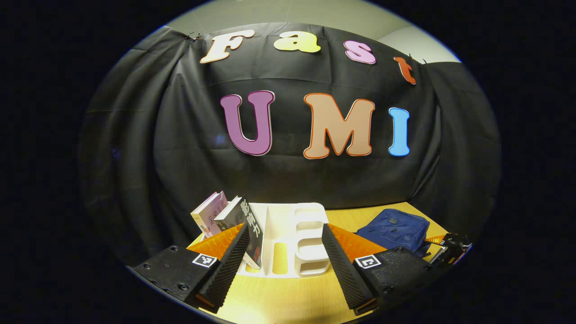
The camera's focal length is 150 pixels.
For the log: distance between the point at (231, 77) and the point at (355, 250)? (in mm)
Roughly 729mm.
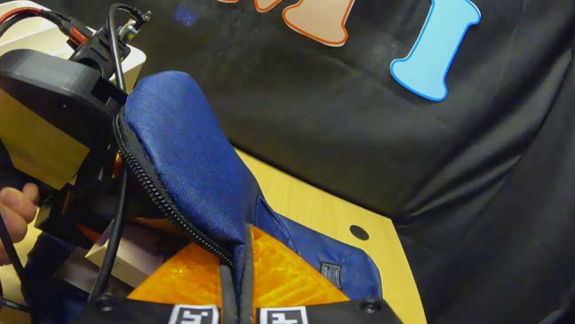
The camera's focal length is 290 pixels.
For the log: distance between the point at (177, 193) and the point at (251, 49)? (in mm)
Roughly 543mm.
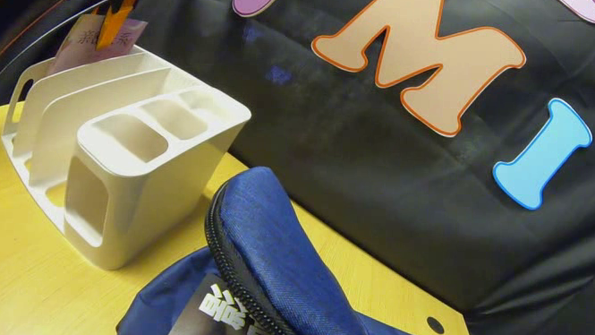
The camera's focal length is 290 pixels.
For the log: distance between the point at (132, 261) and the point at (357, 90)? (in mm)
Roughly 511mm.
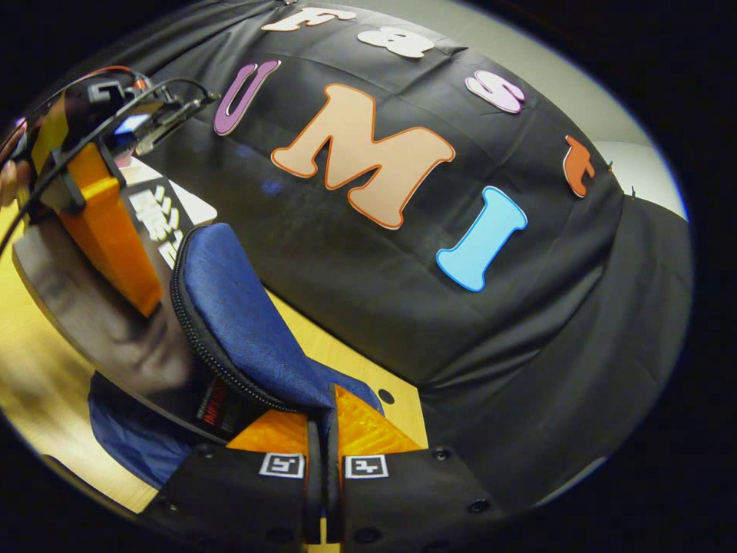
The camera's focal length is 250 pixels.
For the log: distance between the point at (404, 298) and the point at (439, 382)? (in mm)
Roughly 339mm.
